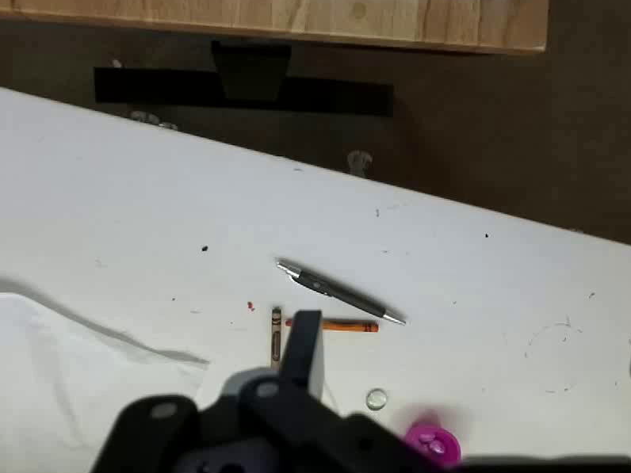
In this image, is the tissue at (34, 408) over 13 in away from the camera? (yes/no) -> Yes
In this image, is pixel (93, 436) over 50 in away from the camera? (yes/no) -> No
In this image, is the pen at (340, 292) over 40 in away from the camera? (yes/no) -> No
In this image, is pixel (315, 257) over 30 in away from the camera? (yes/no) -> No
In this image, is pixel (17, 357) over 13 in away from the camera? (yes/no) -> Yes
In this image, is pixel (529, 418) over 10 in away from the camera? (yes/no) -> Yes
